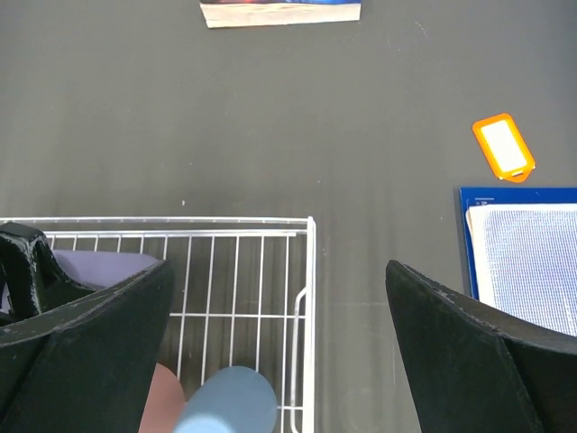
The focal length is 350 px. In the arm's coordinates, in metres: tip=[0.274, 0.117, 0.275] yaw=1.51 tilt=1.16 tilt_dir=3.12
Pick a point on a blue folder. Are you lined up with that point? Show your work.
Blue folder: pixel (514, 196)
Going straight down, the gripper lands at: (302, 302)
Offset right in the image ≈ 0.243 m
Offset up in the image ≈ 0.117 m
Image right, in the arm's axes = (cos(yaw), sin(yaw)) = (cos(1.51), sin(1.51)) = (0.061, 0.998)
Image up, in the arm's axes = (-sin(yaw), cos(yaw)) = (-0.998, 0.061)
Move = offset right × image right + offset up × image up = 0.243 × (0.061, 0.998) + 0.117 × (-0.998, 0.061) = (-0.102, 0.250) m
Target = tip + move = (0.274, 0.117) + (-0.102, 0.250) = (0.172, 0.367) m
Length of the move = √((-0.102)² + 0.250²) = 0.270 m
Lined up (within 0.02 m)? 0.270 ≥ 0.02, so no
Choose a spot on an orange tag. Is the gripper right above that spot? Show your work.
Orange tag: pixel (503, 146)
Going straight down, the gripper lands at: (302, 302)
Offset right in the image ≈ 0.243 m
Offset up in the image ≈ 0.181 m
Image right, in the arm's axes = (cos(yaw), sin(yaw)) = (cos(1.51), sin(1.51)) = (0.061, 0.998)
Image up, in the arm's axes = (-sin(yaw), cos(yaw)) = (-0.998, 0.061)
Move = offset right × image right + offset up × image up = 0.243 × (0.061, 0.998) + 0.181 × (-0.998, 0.061) = (-0.166, 0.254) m
Target = tip + move = (0.274, 0.117) + (-0.166, 0.254) = (0.108, 0.371) m
Length of the move = √((-0.166)² + 0.254²) = 0.303 m
Lined up (within 0.02 m)? 0.303 ≥ 0.02, so no
